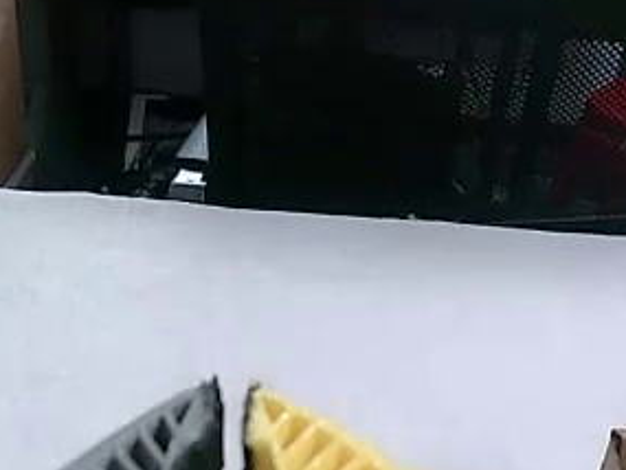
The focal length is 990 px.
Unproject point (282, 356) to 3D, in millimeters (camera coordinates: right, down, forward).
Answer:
(-13, 52, 424)

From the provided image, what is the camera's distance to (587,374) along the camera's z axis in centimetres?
41.9

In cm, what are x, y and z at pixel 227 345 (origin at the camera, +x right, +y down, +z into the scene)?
(-3.7, 4.8, 42.8)

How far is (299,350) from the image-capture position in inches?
16.88

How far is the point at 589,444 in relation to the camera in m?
0.386

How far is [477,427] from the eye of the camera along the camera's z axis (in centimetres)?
39.2

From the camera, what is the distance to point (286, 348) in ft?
1.410

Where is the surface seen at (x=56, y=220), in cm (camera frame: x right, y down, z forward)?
(-13.3, -0.7, 50.8)

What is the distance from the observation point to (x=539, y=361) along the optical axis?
0.426 m

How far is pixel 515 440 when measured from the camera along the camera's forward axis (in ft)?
1.270

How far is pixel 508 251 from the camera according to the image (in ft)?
1.636

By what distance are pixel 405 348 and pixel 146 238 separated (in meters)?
0.149

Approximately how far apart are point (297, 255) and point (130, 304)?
89 mm

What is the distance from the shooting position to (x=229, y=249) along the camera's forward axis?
1.620 feet
